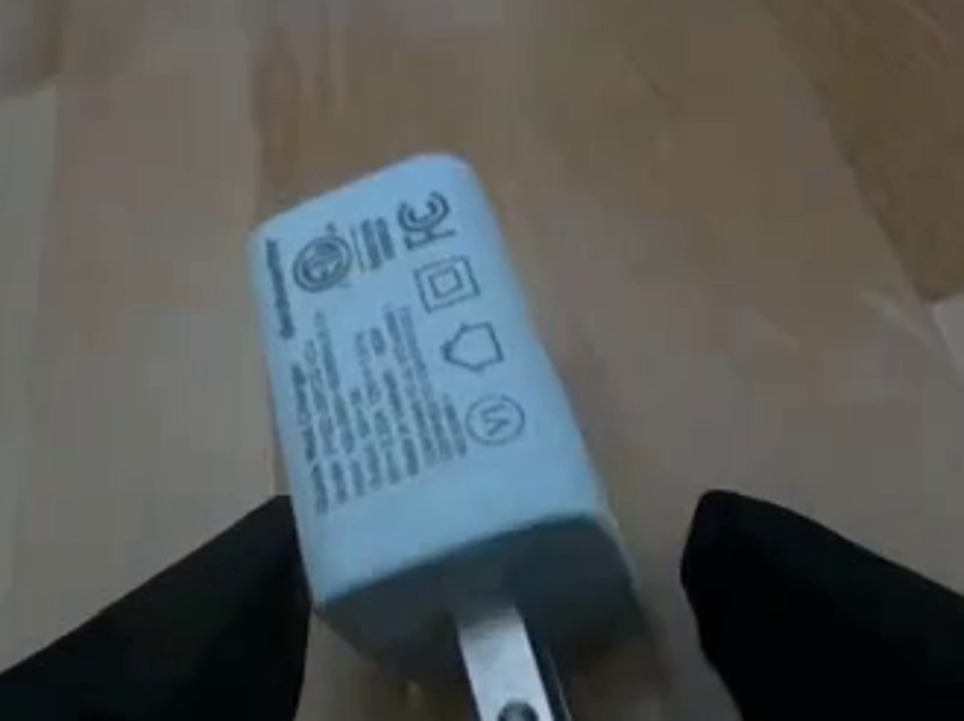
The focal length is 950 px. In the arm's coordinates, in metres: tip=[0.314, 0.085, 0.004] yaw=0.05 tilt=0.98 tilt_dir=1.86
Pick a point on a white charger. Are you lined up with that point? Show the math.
White charger: at (455, 526)
Going straight down, the gripper lands at: (509, 531)
Gap right in the image ≈ 0.004 m
Gap up in the image ≈ -0.016 m
Image right, in the arm's axes = (cos(yaw), sin(yaw)) = (cos(0.05), sin(0.05)) = (0.999, 0.050)
Image up, in the arm's axes = (-sin(yaw), cos(yaw)) = (-0.050, 0.999)
Move = gap right × image right + gap up × image up = 0.004 × (0.999, 0.050) + (-0.016) × (-0.050, 0.999) = (0.005, -0.016) m
Goal = tip + move = (0.314, 0.085) + (0.005, -0.016) = (0.319, 0.069) m
Length of the move = √(0.005² + (-0.016)²) = 0.017 m
Lined up (within 0.02 m)? 0.017 < 0.02, so yes
